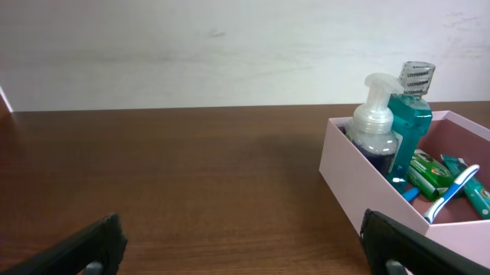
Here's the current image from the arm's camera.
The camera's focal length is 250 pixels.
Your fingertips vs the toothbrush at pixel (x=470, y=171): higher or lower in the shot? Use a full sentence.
The fingertips are lower in the shot.
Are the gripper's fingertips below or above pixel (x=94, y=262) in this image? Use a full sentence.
The gripper's fingertips appear above pixel (x=94, y=262) in the image.
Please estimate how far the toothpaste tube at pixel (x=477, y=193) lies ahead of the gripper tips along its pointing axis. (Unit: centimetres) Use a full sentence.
The approach-axis offset between the TCP and the toothpaste tube at pixel (x=477, y=193) is 17.2 centimeters.
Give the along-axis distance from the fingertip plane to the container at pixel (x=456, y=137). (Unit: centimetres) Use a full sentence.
Ignoring sideways offset, the container at pixel (x=456, y=137) is ahead of the fingertips along the gripper's pointing direction by 25.7 centimeters.
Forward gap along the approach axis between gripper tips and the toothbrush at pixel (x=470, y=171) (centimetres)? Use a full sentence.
Along the gripper's pointing direction, the toothbrush at pixel (x=470, y=171) lies ahead of the fingertips by 19.2 centimeters.
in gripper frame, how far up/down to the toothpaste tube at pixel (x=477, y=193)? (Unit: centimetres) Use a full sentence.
The TCP, moving up or down in the tool frame to center on the toothpaste tube at pixel (x=477, y=193), needs to go 12.2 centimeters down.
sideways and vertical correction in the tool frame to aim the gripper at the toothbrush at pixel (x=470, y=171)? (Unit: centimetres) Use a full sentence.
In the gripper frame, pointing the fingers straight at the toothbrush at pixel (x=470, y=171) calls for a shift of 28.5 centimeters right and 10.3 centimeters down.
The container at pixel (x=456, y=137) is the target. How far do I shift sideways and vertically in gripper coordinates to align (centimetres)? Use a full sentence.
To center the container at pixel (x=456, y=137) on the tool axis, the gripper moves 31.2 centimeters right and 8.8 centimeters down.
